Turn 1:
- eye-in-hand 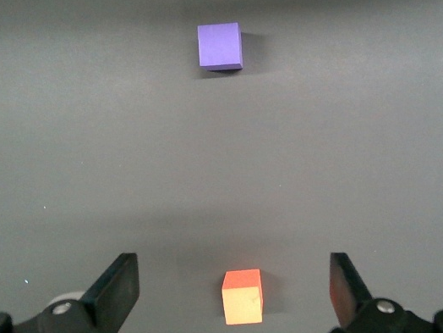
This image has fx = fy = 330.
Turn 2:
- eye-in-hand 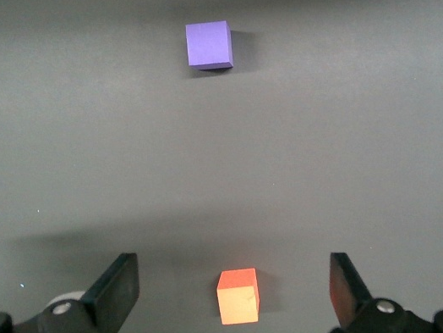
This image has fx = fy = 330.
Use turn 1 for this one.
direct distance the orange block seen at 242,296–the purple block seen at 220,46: 396 mm
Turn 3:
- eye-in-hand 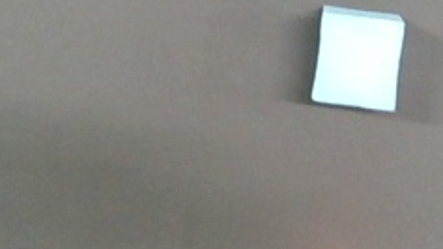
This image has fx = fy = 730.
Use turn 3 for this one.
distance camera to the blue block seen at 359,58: 516 mm
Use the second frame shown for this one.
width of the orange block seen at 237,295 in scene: 67 mm
